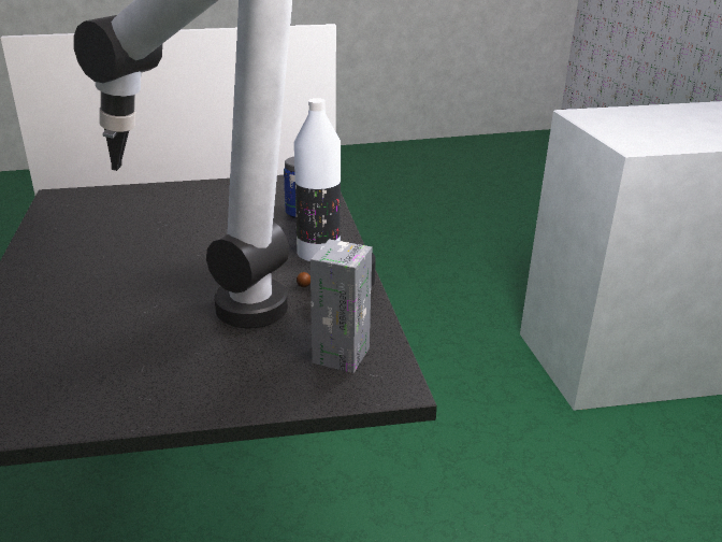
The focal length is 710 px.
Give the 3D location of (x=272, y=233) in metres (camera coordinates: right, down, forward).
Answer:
(-0.149, -0.062, 1.175)

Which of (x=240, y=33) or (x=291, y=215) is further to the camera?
(x=291, y=215)

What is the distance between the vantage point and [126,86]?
1.151 meters

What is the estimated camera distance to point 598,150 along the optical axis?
2060mm

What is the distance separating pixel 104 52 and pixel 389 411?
708 mm

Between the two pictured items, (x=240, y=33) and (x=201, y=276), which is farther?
(x=201, y=276)

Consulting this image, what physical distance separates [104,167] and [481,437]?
4.491ft

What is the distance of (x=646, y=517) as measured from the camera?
1.960 metres

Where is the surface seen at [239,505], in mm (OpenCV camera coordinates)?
(-340, 653, 1946)

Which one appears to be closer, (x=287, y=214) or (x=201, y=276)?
(x=201, y=276)

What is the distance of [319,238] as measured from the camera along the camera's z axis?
4.512ft

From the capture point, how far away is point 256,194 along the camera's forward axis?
3.559 feet

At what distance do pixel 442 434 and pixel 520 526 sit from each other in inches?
15.43

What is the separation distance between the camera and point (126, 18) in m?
1.063

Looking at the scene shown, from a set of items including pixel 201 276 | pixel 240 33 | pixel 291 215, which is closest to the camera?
pixel 240 33

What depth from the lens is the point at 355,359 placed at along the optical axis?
3.530ft

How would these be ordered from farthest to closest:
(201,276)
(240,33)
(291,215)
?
1. (291,215)
2. (201,276)
3. (240,33)

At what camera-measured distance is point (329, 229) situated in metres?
1.374

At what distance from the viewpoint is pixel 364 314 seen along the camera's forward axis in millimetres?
1081

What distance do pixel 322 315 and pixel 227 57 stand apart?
86.8 cm

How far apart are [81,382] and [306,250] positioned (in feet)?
1.687

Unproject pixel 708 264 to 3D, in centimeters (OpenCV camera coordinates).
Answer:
(102.8, -2.1, 215.8)

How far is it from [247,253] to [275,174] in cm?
13.3
